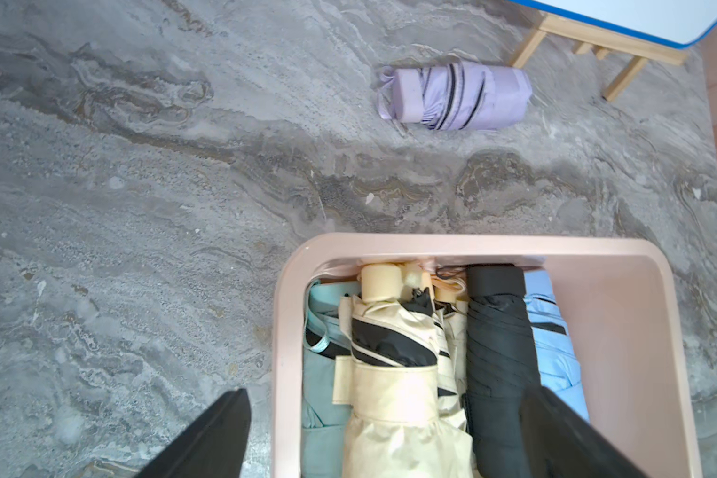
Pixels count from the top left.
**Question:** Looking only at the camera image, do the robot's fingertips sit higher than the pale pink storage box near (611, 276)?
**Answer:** No.

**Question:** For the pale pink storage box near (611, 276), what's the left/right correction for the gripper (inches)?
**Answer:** It comes to 7.4 in to the right.

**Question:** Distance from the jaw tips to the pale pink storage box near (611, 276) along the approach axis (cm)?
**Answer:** Close to 15.3 cm.

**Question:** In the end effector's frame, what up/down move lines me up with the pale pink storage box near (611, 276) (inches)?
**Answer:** Go 2.7 in down.

